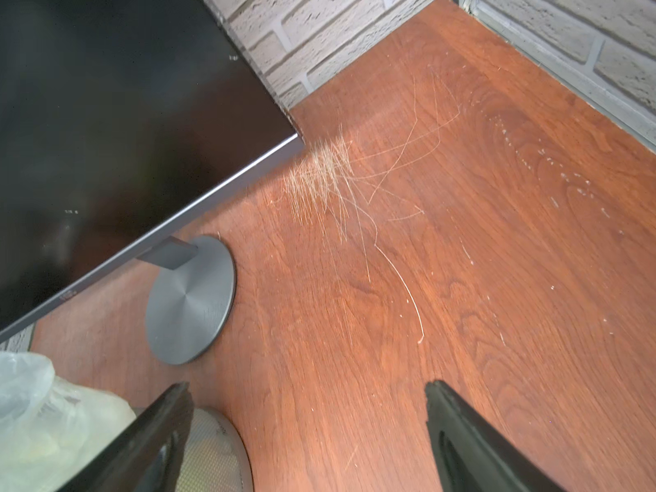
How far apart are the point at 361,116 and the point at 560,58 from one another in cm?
26.6

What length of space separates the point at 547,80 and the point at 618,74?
7.1 centimetres

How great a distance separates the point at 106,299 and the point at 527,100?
767 mm

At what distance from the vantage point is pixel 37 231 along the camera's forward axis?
20.5 cm

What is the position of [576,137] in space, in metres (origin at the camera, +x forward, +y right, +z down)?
(0.299, 0.252, -0.103)

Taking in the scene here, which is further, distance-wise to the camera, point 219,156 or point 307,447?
point 307,447

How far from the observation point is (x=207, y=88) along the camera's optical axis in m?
0.16

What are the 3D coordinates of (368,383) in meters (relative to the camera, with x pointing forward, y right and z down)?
(0.292, 0.041, 0.133)

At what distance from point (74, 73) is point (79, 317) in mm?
637

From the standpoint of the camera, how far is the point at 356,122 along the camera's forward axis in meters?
0.42

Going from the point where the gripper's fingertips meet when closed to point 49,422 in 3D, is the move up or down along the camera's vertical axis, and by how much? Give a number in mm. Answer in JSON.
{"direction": "down", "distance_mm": 50}

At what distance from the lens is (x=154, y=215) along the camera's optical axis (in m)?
0.23

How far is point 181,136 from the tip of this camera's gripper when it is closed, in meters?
0.17

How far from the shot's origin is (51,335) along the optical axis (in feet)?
1.93

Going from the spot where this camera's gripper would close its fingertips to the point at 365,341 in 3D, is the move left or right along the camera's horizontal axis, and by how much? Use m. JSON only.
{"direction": "right", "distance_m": 0.046}

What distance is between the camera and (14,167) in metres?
0.16

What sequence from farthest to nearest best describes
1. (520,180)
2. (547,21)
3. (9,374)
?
(547,21) → (520,180) → (9,374)

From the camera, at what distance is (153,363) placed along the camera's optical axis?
0.42 meters

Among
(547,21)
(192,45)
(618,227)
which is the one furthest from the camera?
(547,21)

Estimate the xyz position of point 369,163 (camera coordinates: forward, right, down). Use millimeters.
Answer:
(386, 55, -107)

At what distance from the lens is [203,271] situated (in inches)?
17.00

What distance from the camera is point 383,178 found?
1.209 ft

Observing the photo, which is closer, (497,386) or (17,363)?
(17,363)

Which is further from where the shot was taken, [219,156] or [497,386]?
[497,386]

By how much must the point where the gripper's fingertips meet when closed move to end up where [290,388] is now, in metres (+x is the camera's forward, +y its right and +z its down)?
(0.227, -0.040, 0.106)

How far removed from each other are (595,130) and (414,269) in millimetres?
218

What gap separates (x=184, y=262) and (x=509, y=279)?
45.5 centimetres
